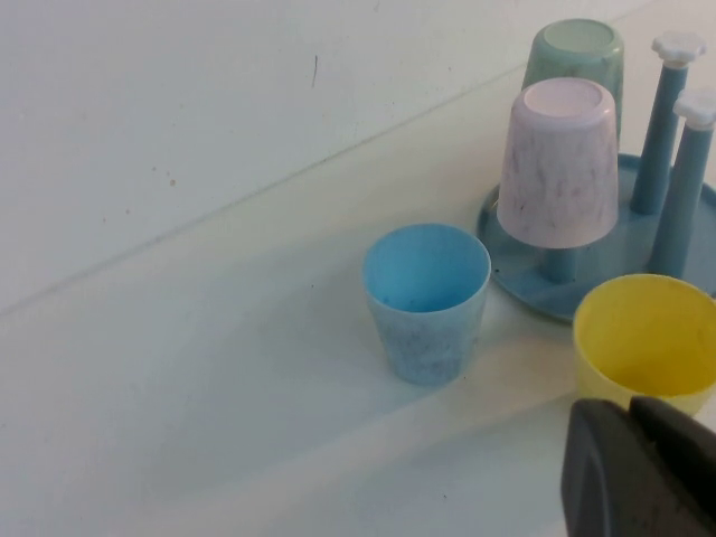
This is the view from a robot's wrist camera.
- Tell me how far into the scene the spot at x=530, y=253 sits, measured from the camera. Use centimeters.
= 53.7
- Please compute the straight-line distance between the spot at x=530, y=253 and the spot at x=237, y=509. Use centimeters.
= 29.1
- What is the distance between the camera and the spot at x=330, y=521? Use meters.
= 0.416
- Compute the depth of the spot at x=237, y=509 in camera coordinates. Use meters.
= 0.439
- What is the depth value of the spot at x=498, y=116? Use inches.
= 26.8
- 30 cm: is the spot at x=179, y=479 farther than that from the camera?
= Yes.
